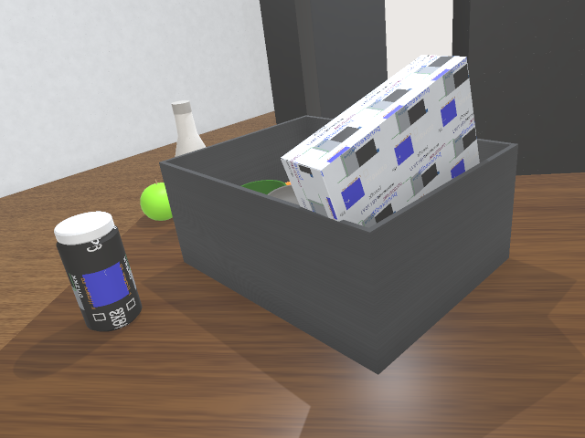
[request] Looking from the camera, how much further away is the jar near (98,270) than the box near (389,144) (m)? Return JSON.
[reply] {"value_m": 0.12}
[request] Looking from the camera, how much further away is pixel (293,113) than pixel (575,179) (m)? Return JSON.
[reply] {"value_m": 1.15}
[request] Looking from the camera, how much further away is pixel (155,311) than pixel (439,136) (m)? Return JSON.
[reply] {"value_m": 0.14}
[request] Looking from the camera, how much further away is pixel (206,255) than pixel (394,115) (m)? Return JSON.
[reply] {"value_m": 0.25}
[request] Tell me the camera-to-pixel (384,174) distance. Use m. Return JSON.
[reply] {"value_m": 0.48}
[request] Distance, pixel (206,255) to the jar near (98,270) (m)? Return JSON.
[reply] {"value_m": 0.16}
